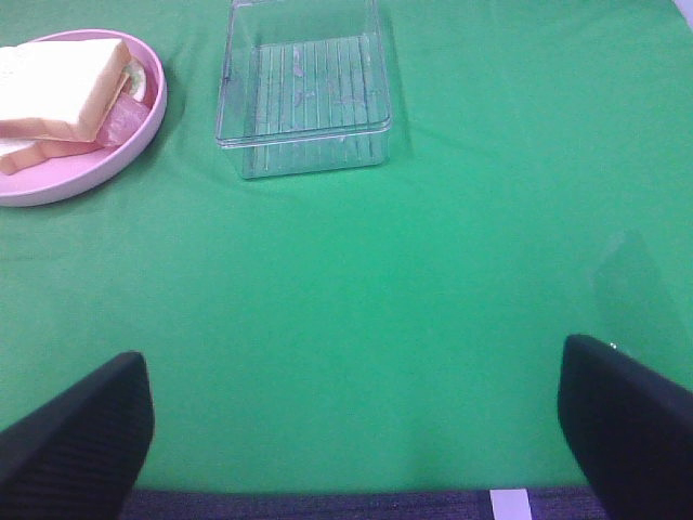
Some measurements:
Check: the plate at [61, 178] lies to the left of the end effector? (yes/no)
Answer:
Yes.
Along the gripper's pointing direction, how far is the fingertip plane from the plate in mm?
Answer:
343
